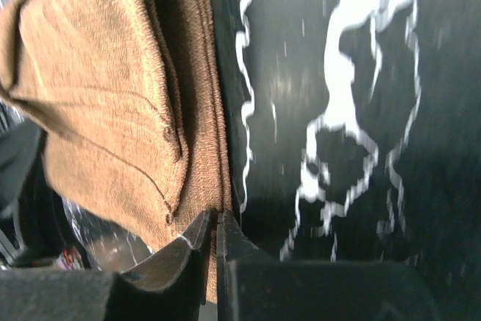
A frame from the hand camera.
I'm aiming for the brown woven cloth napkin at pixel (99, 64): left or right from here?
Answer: Left
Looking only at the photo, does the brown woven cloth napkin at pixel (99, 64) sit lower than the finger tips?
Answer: No
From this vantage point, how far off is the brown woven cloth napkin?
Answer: 160 mm
